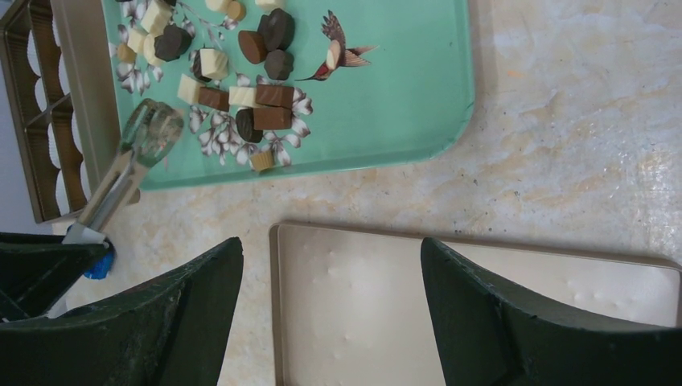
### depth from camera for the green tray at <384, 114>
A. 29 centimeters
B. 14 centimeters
A

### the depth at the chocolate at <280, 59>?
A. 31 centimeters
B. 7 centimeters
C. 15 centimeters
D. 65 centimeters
A

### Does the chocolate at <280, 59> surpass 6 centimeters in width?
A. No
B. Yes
A

